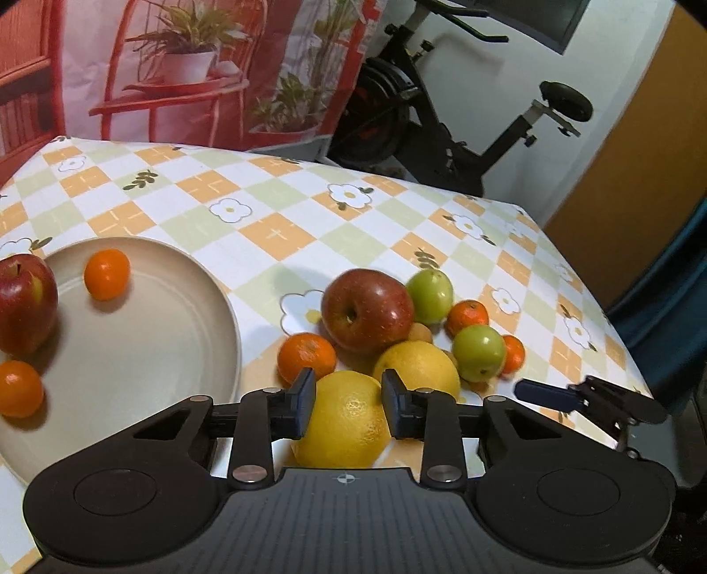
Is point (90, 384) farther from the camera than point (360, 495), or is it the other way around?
Point (90, 384).

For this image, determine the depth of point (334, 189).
~40.5 cm.

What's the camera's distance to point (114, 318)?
~19.4 cm.

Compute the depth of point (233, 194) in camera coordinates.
~33.7 cm.

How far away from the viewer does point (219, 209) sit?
~31.2 cm.

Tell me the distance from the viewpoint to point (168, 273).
~22.3 cm.

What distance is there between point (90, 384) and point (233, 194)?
~24.9 cm.

